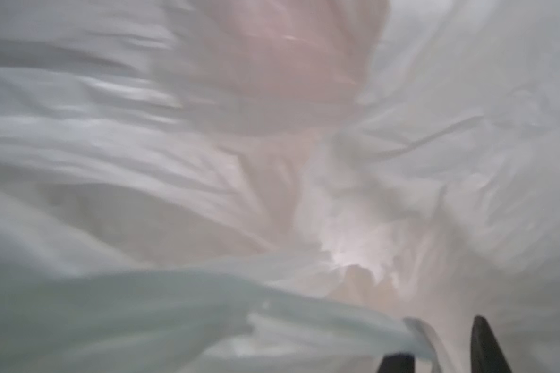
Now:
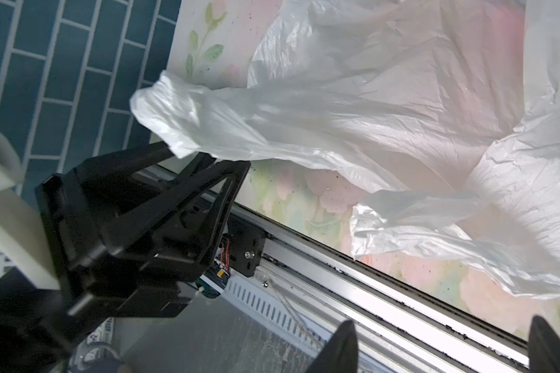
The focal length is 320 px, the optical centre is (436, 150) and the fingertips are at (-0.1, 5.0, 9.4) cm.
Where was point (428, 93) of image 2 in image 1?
[127, 1]
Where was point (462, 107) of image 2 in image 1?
[240, 31]
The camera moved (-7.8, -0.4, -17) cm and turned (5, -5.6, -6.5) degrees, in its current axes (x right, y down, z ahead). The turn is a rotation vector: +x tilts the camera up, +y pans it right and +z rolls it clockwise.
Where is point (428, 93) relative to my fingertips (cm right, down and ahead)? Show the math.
Match in image 1: (127, 1)
Lens distortion: small
Corrected for the turn = (127, 1) rotated by (-5, 5.6, 6.5) degrees = (207, 16)
Shift in x = 207 − 428 = -221 px
Pixels from centre = 207 − 436 = -229 px
Depth = (focal length × move right − pixels from centre × move ahead) ÷ shift = (320 × (-7.8) − (-229) × (-17)) ÷ (-221) = (-2496 − 3893) ÷ (-221) = -6389 ÷ (-221) = 28.9 cm
Right of the camera ≈ -0.8 cm
Down from the camera ≈ -4.8 cm
From the fingertips = (right, down, depth) − fingertips = (-0.8, -4.8, 28.9) − (-0.1, 5.0, 9.4) = (-0.7, -9.8, 19.5) cm
Would the fingertips close on that exact spot? no
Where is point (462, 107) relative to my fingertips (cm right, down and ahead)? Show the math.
Match in image 1: (240, 31)
Lens distortion: small
Corrected for the turn = (240, 31) rotated by (-5, 5.6, 6.5) degrees = (297, 49)
Shift in x = 297 − 462 = -165 px
Pixels from centre = 297 − 436 = -139 px
Depth = (focal length × move right − pixels from centre × move ahead) ÷ shift = (320 × (-7.8) − (-139) × (-17)) ÷ (-165) = (-2496 − 2363) ÷ (-165) = -4859 ÷ (-165) = 29.4 cm
Right of the camera ≈ 2.3 cm
Down from the camera ≈ -3.7 cm
From the fingertips = (right, down, depth) − fingertips = (2.3, -3.7, 29.4) − (-0.1, 5.0, 9.4) = (2.4, -8.7, 20.0) cm
Would the fingertips close on that exact spot? no
